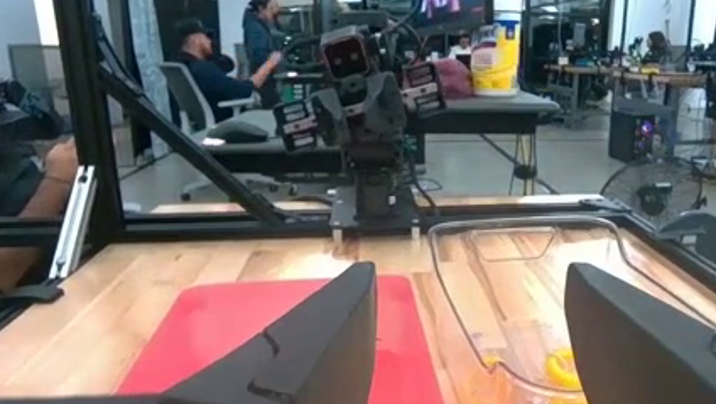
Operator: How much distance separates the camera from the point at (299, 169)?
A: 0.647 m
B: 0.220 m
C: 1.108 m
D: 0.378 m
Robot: C: 1.108 m
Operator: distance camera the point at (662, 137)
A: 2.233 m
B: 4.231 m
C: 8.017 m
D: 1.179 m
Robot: B: 4.231 m
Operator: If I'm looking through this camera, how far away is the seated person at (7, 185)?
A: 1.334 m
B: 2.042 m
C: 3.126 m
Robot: A: 1.334 m
